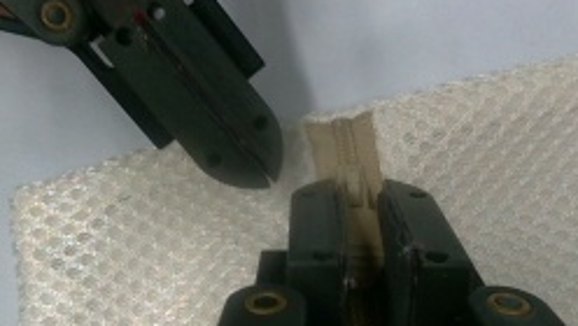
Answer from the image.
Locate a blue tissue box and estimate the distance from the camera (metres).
blue tissue box not visible
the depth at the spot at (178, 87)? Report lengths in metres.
0.093
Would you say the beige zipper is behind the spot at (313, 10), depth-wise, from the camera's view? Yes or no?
no
